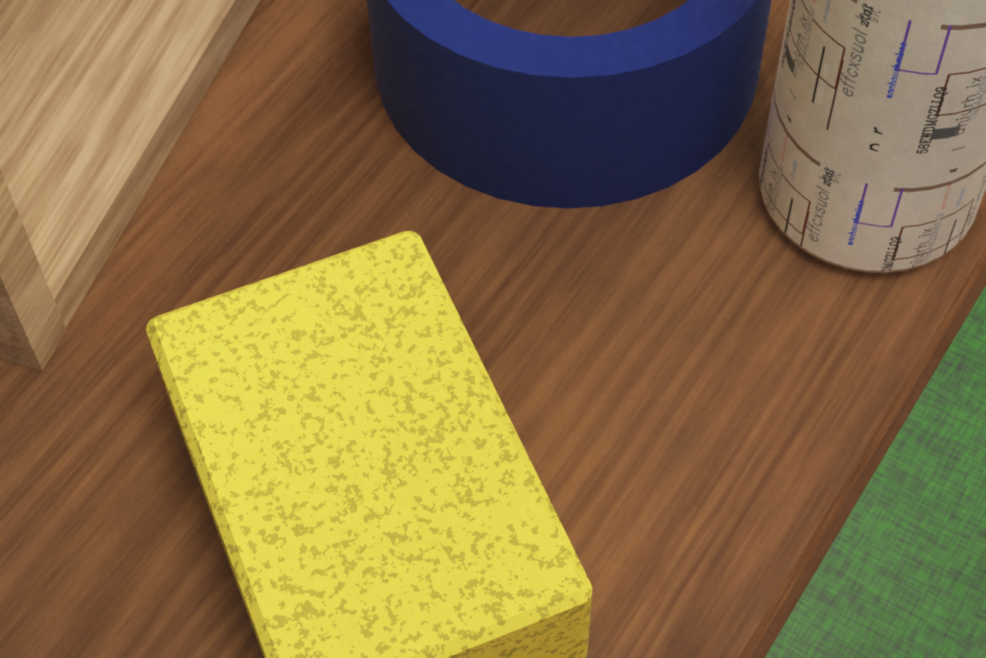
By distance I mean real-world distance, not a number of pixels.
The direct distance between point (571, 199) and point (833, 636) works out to 92.4 cm.
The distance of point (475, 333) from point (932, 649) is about 95.4 cm.
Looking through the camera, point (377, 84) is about 44.3 cm away.
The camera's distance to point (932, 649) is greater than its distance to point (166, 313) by 90.7 cm.
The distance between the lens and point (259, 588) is 32.6 cm.
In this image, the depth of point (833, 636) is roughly 127.6 cm.
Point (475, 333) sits 40.4 cm from the camera.
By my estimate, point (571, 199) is 42.0 cm from the camera.
